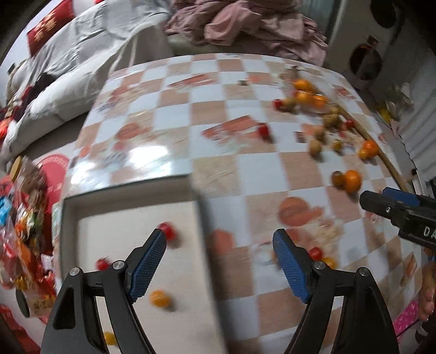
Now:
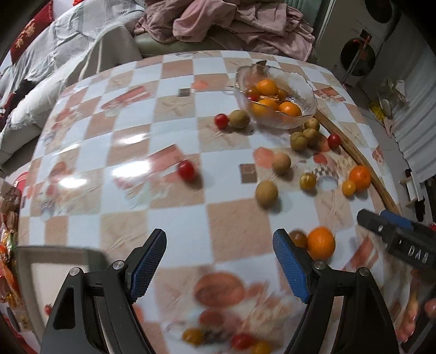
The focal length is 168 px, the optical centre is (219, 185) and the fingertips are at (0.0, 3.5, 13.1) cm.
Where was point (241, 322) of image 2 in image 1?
[312, 239]
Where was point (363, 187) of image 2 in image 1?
[373, 153]
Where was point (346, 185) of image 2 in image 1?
[361, 152]
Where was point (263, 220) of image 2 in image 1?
[314, 166]
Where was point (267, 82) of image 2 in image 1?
[304, 81]
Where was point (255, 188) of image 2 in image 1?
[307, 145]
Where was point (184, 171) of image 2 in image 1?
[262, 131]
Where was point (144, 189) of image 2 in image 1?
[231, 141]
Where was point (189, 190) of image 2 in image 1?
[265, 143]
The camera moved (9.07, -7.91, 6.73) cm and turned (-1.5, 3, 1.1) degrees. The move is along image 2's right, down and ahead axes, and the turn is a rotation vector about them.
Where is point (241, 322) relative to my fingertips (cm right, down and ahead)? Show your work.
In image 1: (312, 239)
Lens distortion: too large to triangulate
Estimated depth ≈ 13.2 cm
Right of the camera ≈ 2.2 cm
Down from the camera ≈ 14.3 cm
Offset = (right, down, depth) - fingertips = (2.2, 14.3, 13.2) - (0.0, 3.5, 13.1) = (2.2, 10.8, 0.1) cm
Is that point where the fingertips would close? no
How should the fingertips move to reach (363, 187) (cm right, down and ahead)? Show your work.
In image 1: (373, 153)
Lens distortion: too large to triangulate
Estimated depth ≈ 17.6 cm
Right of the camera ≈ 20.7 cm
Down from the camera ≈ 0.2 cm
Offset = (right, down, depth) - fingertips = (20.7, 0.2, 17.6) - (0.0, 3.5, 13.1) = (20.7, -3.3, 4.5) cm
Is that point where the fingertips would close? no
